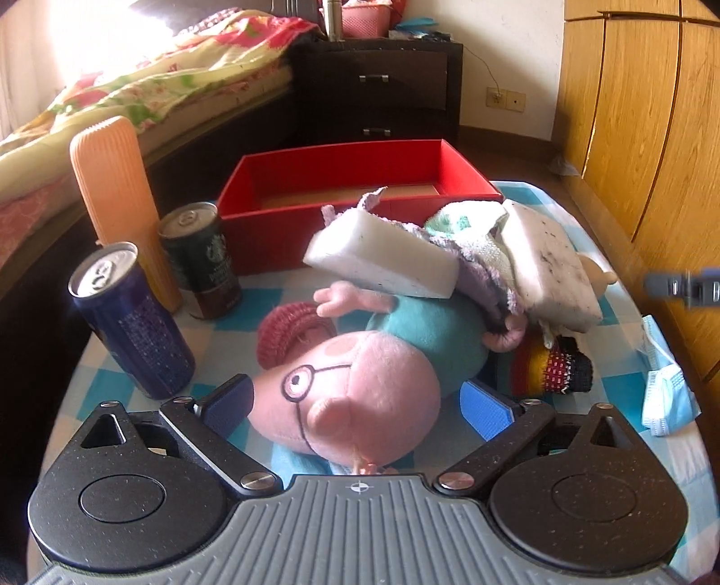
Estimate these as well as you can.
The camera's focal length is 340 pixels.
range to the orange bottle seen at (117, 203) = 199 mm
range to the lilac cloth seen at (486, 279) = 169 mm
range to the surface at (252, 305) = 298 mm
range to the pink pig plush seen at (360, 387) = 145 mm
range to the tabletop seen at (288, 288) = 313 mm
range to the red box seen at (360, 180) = 450 mm
